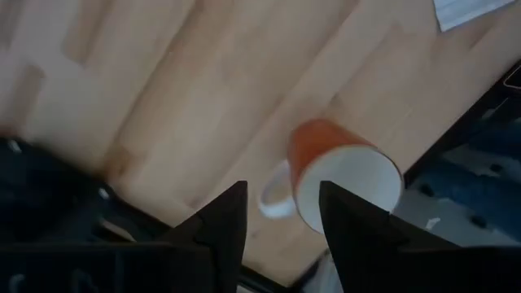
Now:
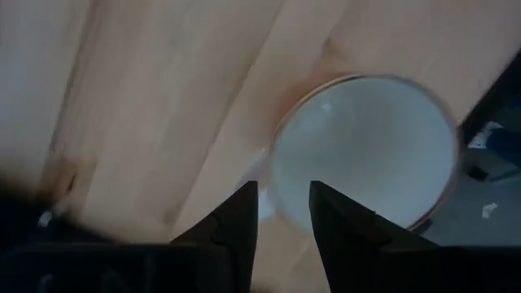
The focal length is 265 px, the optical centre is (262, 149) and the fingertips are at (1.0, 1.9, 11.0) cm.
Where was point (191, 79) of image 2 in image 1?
[235, 104]
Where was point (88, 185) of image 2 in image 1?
[138, 173]
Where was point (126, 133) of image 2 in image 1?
[176, 138]
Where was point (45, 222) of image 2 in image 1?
[106, 194]
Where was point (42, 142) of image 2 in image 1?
[107, 135]
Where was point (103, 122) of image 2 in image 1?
[160, 127]
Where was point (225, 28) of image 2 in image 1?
[267, 73]
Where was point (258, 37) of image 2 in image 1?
[289, 82]
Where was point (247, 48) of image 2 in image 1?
[279, 89]
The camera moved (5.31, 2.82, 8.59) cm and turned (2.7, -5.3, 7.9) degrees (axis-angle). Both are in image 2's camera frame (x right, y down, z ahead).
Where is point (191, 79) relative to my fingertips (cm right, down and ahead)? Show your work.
Same point in image 1: (235, 104)
Lens distortion: small
Without the rotation = (235, 104) rotated by (-2.7, 5.3, -7.9) degrees = (255, 119)
Parallax in x = 255 - 191 = 64 px
Pixels from centre = 255 - 262 = -7 px
Depth = (focal length * move right - pixels from centre * move ahead) / parallax = (265 * 5.31 - (-7) * 8.59) / 64 = (1407.15 - (-60.13)) / 64 = 1467.28 / 64 = 22.9 cm
Right of the camera = (x - centre x) * depth / focal length = (191 - 262) * 22.9 / 265 = -6.1 cm
Down from the camera = (y - centre y) * depth / focal length = (79 - 149) * 22.9 / 265 = -6.0 cm
From the fingertips = (right, down, depth) - fingertips = (-6.1, -6.0, 22.9) - (1.0, 1.9, 11.0) = (-7.1, -7.9, 11.9) cm
Between the fingers? no
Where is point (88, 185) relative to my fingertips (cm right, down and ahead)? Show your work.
Same point in image 1: (138, 173)
Lens distortion: small
Without the rotation = (138, 173) rotated by (-2.7, 5.3, -7.9) degrees = (171, 199)
Parallax in x = 171 - 88 = 83 px
Pixels from centre = 171 - 262 = -91 px
Depth = (focal length * move right - pixels from centre * move ahead) / parallax = (265 * 5.31 - (-91) * 8.59) / 83 = (1407.15 - (-781.69)) / 83 = 2188.84 / 83 = 26.4 cm
Right of the camera ≈ -17.6 cm
Down from the camera ≈ 3.7 cm
From the fingertips = (right, down, depth) - fingertips = (-17.6, 3.7, 26.4) - (1.0, 1.9, 11.0) = (-18.6, 1.8, 15.4) cm
Between the fingers? no
